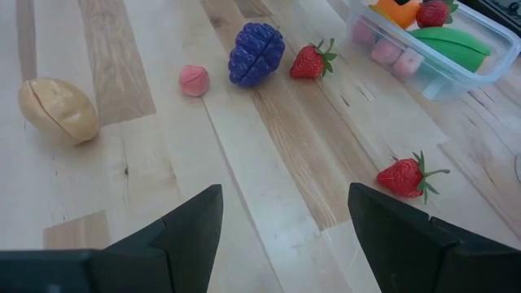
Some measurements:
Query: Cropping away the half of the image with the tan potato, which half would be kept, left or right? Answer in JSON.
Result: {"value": "right"}
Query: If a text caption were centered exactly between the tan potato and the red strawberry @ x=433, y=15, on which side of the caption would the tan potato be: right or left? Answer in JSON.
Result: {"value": "left"}
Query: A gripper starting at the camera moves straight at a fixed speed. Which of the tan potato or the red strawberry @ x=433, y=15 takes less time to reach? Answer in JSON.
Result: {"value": "the tan potato"}
